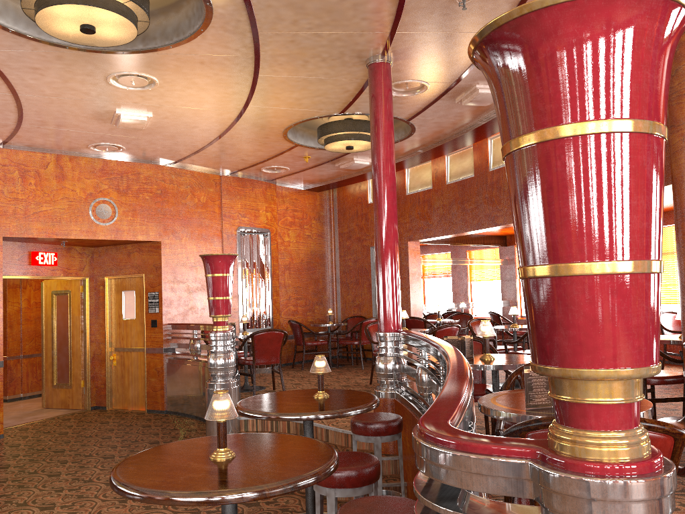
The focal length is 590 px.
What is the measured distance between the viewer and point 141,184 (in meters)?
8.43

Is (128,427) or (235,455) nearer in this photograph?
(235,455)

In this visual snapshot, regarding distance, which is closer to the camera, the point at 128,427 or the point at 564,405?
the point at 564,405

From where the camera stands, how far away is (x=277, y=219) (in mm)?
10394

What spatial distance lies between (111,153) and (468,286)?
21.3 ft

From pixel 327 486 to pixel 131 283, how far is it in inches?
270

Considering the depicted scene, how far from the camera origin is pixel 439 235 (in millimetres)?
9363

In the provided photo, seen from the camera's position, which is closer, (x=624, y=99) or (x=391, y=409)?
(x=624, y=99)

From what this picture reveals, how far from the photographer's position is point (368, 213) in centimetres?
1084

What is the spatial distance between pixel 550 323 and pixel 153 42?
4.58 metres

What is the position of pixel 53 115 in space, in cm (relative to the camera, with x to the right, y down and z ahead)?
(-310, -151, 639)

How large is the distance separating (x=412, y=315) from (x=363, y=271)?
1428 mm

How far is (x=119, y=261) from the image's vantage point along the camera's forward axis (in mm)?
8875

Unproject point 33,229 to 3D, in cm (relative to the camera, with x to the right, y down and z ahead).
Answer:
(-393, -34, 756)

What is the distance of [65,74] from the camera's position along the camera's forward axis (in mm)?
5268

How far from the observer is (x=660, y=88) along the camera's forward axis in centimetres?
99

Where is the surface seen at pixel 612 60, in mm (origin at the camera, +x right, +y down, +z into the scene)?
(433, -315, 957)

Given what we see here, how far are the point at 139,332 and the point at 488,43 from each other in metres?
8.48

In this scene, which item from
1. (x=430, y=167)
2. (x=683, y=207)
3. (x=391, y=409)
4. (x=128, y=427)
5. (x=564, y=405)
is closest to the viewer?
(x=564, y=405)

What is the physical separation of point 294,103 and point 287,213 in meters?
4.43

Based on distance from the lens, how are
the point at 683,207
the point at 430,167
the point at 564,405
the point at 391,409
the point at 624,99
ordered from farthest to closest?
the point at 430,167
the point at 391,409
the point at 683,207
the point at 564,405
the point at 624,99

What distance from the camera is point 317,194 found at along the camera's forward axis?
11.3 m

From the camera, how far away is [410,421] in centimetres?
429
